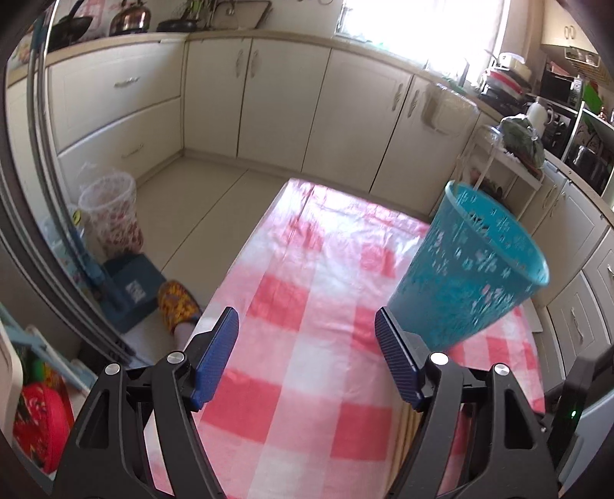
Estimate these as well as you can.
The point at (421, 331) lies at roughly 20 centimetres from the camera.
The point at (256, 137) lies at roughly 111 centimetres from the camera.
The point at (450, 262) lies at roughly 16 centimetres from the camera.
